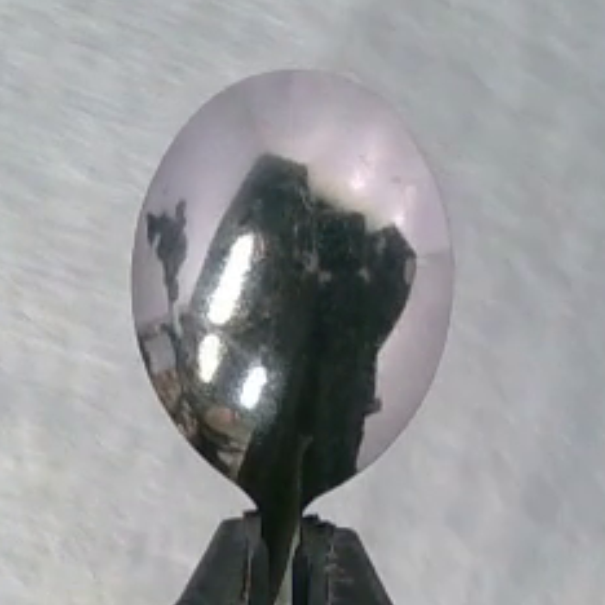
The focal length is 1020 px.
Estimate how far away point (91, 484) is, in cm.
24.0
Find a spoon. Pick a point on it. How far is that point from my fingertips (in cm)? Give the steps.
Where the fingertips would meet: pixel (297, 545), depth ≈ 14.9 cm
Spoon: pixel (293, 231), depth ≈ 11.5 cm
Ahead = object depth - fingertip depth = 11.5 - 14.9 = -3.4 cm
Right of the fingertips ≈ 0.0 cm
Down from the fingertips ≈ -4.0 cm
Total distance = sqrt(ahead^2 + right^2 + down^2) = sqrt((-3.4)^2 + 0.0^2 + (-4.0)^2) = 5.2 cm
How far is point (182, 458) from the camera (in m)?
0.238
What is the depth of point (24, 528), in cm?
24.3
